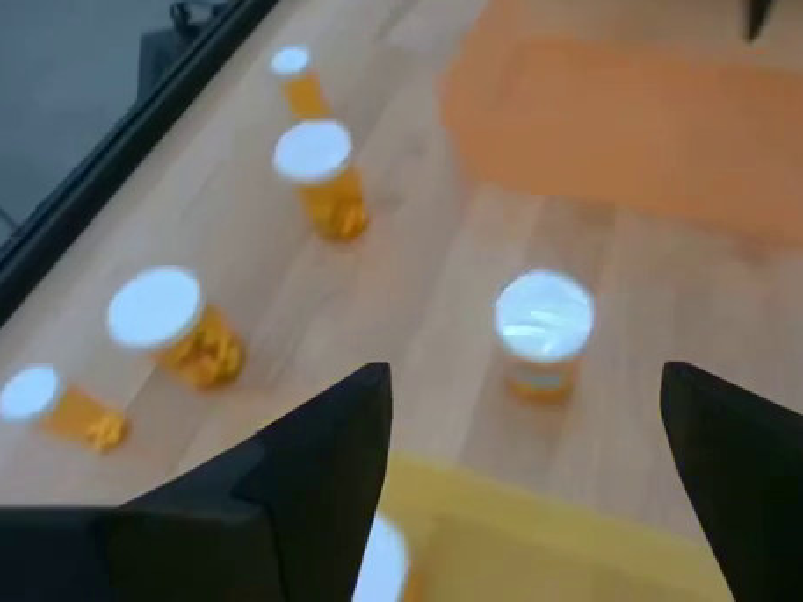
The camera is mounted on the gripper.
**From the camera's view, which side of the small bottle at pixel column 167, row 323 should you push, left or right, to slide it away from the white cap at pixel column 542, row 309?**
Right

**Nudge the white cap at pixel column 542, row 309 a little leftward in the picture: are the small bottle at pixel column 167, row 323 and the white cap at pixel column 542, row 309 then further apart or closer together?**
Closer together

